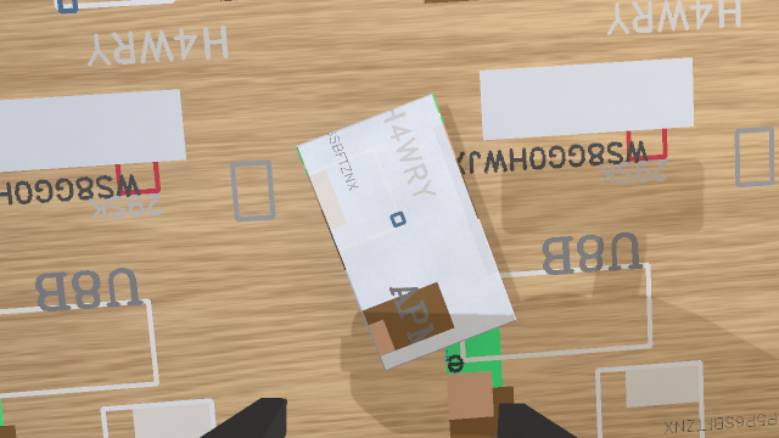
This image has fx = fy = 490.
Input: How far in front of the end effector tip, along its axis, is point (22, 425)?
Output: 12.1 cm.
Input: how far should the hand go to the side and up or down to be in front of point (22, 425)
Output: Left 19.3 cm and down 6.6 cm.
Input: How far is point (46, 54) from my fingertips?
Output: 24.7 cm.
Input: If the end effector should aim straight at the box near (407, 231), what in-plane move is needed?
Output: Right 0.8 cm and up 4.0 cm.
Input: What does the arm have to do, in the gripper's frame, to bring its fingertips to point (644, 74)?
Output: Right 13.3 cm, up 11.6 cm and forward 13.2 cm.
